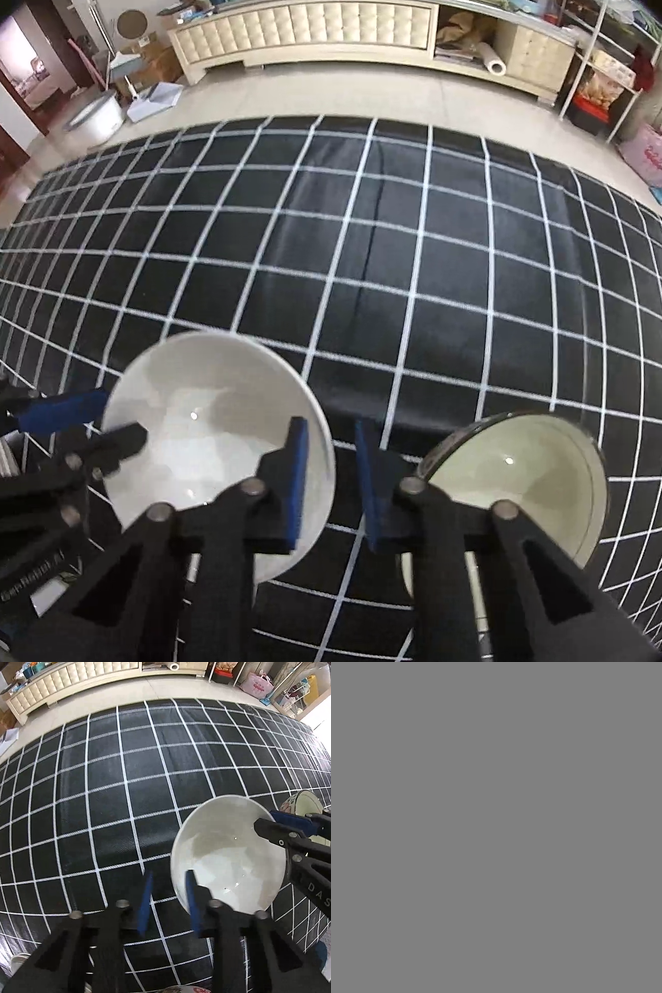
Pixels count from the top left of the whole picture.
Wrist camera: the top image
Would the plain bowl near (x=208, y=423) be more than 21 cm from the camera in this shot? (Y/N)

N

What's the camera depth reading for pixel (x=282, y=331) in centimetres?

about 18.2 cm

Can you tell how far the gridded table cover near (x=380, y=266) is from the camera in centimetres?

about 19.0 cm

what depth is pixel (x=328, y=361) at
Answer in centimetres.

about 17.4 cm

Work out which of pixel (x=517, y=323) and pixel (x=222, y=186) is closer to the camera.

pixel (x=517, y=323)

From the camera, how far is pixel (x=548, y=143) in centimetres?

about 79.1 cm

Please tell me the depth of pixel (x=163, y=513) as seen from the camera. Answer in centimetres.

about 6.0 cm

